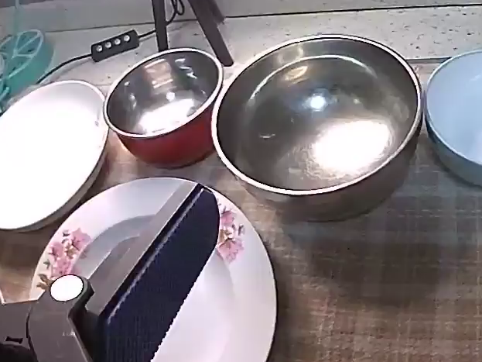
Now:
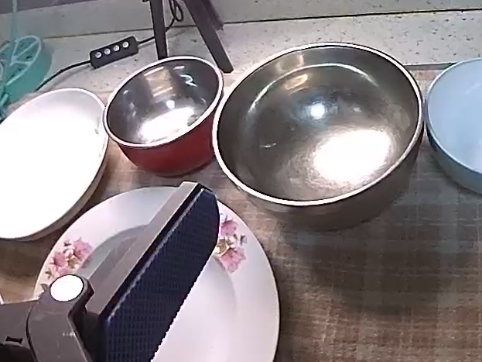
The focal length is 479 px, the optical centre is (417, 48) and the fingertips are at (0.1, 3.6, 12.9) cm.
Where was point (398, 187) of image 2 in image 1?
[397, 178]
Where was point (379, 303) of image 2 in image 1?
[378, 294]
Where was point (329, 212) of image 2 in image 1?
[328, 202]
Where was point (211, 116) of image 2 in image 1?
[211, 107]
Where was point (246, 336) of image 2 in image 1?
[243, 327]
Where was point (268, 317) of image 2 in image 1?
[265, 308]
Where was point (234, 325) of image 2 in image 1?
[232, 315]
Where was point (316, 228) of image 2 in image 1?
[315, 218]
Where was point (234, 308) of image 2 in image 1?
[232, 298]
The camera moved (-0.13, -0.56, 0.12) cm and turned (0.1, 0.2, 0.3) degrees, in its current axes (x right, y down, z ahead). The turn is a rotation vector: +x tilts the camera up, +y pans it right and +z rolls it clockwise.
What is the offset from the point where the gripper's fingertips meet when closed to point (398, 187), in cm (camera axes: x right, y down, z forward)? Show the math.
Match in image 1: (397, 178)
Lens distortion: small
Corrected for the turn = (397, 178) rotated by (-0.1, -0.2, -0.3) degrees = (396, 179)
Parallax in y = 179 - 187 = -8 px, too small to triangulate
Depth by eye ~ 30.1 cm
Right of the camera ~ -1.2 cm
Down from the camera ~ 8.9 cm
From the fingertips = (right, down, depth) - fingertips = (-1.2, 8.9, 30.1) - (0.1, 3.6, 12.9) = (-1.3, 5.3, 17.2) cm
Is that point where the fingertips would close? no
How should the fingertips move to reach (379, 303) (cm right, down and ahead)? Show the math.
Match in image 1: (378, 294)
Lens distortion: too large to triangulate
Depth by eye ~ 27.8 cm
Right of the camera ~ -2.5 cm
Down from the camera ~ 16.4 cm
From the fingertips = (right, down, depth) - fingertips = (-2.5, 16.4, 27.8) - (0.1, 3.6, 12.9) = (-2.6, 12.8, 14.9) cm
Is that point where the fingertips would close? no
